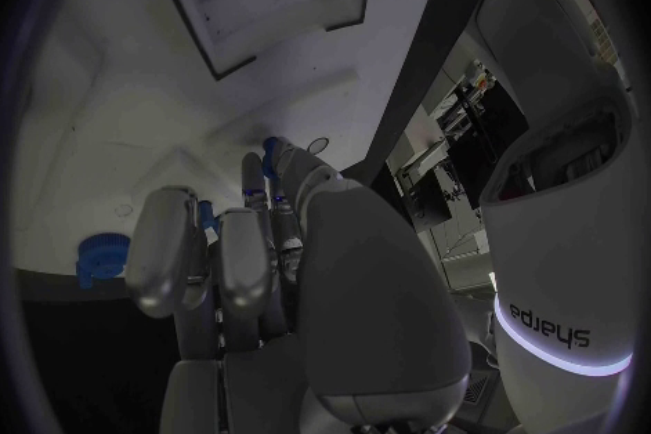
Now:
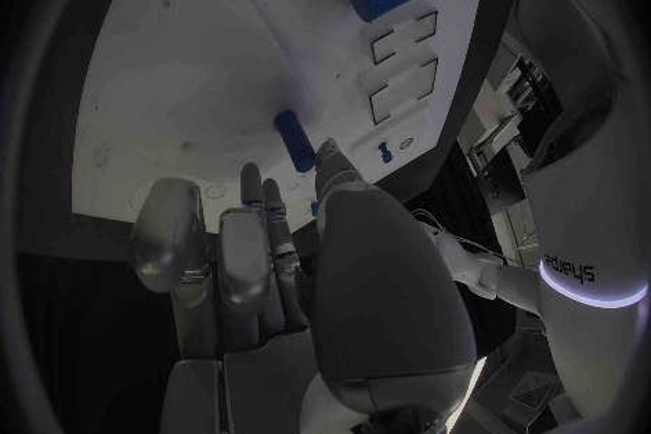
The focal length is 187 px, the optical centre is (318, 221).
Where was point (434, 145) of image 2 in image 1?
[363, 159]
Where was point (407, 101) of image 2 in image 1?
[301, 29]
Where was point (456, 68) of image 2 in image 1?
[409, 24]
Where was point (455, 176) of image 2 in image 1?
[382, 196]
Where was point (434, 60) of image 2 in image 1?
out of view
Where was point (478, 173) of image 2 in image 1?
[405, 193]
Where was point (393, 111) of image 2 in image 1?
[265, 48]
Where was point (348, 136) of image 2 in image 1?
[193, 119]
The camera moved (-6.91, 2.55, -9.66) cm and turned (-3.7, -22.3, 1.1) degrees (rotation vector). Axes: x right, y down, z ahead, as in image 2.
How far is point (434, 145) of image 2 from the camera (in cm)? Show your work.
In image 1: (363, 159)
Lens distortion: too large to triangulate
Depth by eye ≈ 32.1 cm
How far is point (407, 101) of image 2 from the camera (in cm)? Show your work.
In image 1: (301, 29)
Lens distortion: too large to triangulate
Depth by eye ≈ 15.0 cm
